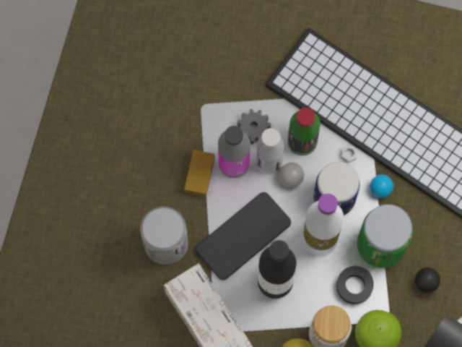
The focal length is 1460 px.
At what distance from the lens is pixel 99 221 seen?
2.472 metres

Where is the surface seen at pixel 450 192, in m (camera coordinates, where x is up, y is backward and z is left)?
(-0.032, -2.469, -0.373)

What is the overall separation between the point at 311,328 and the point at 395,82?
19.00 inches

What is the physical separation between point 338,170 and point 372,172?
123 millimetres

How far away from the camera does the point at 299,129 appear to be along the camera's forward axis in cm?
239.6

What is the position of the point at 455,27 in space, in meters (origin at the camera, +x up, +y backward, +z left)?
(0.256, -2.568, -0.395)

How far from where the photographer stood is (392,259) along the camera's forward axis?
238.2 centimetres

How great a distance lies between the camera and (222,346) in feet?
7.692

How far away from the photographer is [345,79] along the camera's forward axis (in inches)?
99.35

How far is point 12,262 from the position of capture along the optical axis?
2.453 meters

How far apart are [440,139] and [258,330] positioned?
0.453 meters

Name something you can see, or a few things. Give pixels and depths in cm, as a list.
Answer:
- bottle (234, 152): 236.9 cm
- ball (291, 174): 244.7 cm

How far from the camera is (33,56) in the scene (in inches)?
137.39

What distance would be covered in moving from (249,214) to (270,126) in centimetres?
15.8

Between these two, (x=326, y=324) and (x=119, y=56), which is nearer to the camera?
(x=326, y=324)

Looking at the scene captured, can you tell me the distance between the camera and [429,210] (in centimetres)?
247.4

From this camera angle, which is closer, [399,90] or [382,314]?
[382,314]
